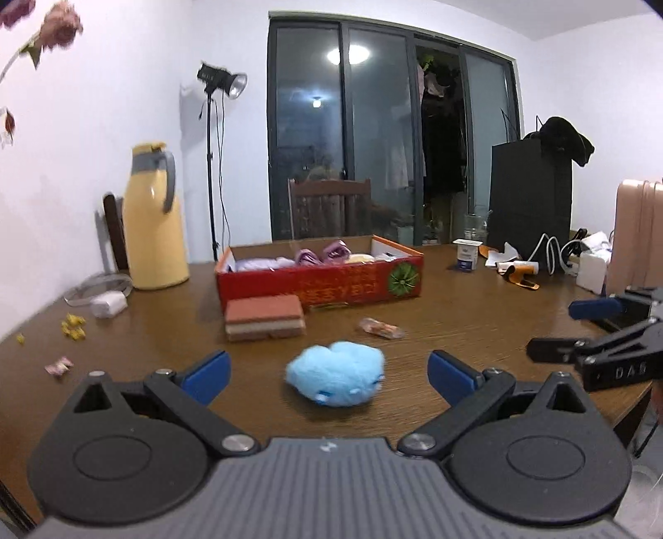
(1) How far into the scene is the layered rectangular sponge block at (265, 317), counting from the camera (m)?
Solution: Roughly 0.379 m
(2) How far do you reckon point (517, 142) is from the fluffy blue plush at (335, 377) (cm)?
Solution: Roughly 78.1 cm
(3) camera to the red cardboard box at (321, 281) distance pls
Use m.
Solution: Roughly 0.464 m
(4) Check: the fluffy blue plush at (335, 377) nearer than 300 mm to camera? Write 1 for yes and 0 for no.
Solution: 1
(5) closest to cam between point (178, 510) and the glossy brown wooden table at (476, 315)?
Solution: Point (178, 510)
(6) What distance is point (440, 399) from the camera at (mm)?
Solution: Roughly 258 mm
